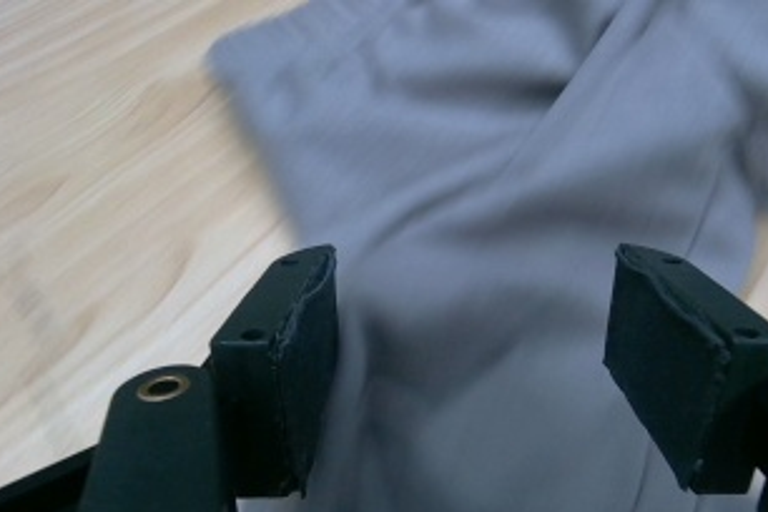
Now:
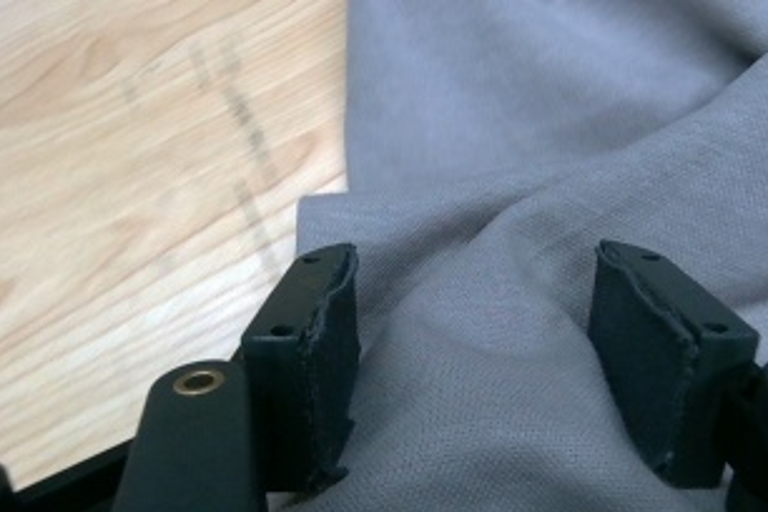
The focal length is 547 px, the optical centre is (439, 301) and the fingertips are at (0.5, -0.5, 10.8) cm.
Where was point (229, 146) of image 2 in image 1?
[15, 336]
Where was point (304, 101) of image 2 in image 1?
[85, 281]
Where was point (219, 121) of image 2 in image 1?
[6, 316]
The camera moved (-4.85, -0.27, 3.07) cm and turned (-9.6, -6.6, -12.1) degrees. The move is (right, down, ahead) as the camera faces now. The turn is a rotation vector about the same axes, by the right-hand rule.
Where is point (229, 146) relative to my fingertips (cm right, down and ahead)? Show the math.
Match in image 1: (15, 336)
Lens distortion: small
With the camera's turn undone = (15, 336) rotated by (9.6, 6.6, 12.1) degrees = (113, 167)
Disparity in x = 113 − 229 = -116 px
Pixels from centre = 113 − 439 = -326 px
Depth = (focal length × move right − pixels from centre × move ahead) ÷ disparity = (547 × (-4.85) − (-326) × 3.07) ÷ (-116) = (-2652.95 − (-1000.82)) ÷ (-116) = -1652.13 ÷ (-116) = 14.2 cm
Right of the camera = (x − centre x) × depth ÷ focal length = (229 − 439) × 14.2 ÷ 547 = -5.5 cm
Down from the camera = (y − centre y) × depth ÷ focal length = (146 − 301) × 14.2 ÷ 547 = -4.0 cm
Offset = (right, down, depth) − fingertips = (-5.5, -4.0, 14.2) − (0.5, -0.5, 10.8) = (-6.0, -3.5, 3.4) cm
Would closing now pinch that exact spot? no
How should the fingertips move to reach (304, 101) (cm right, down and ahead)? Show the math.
Match in image 1: (85, 281)
Lens distortion: small
With the camera's turn undone = (85, 281) rotated by (9.6, 6.6, 12.1) degrees = (180, 127)
Disparity in x = 180 − 304 = -124 px
Pixels from centre = 180 − 439 = -259 px
Depth = (focal length × move right − pixels from centre × move ahead) ÷ disparity = (547 × (-4.85) − (-259) × 3.07) ÷ (-124) = (-2652.95 − (-795.13)) ÷ (-124) = -1857.82 ÷ (-124) = 15.0 cm
Right of the camera = (x − centre x) × depth ÷ focal length = (304 − 439) × 15.0 ÷ 547 = -3.7 cm
Down from the camera = (y − centre y) × depth ÷ focal length = (101 − 301) × 15.0 ÷ 547 = -5.5 cm
Offset = (right, down, depth) − fingertips = (-3.7, -5.5, 15.0) − (0.5, -0.5, 10.8) = (-4.2, -5.0, 4.2) cm
Would closing now pinch that exact spot? no
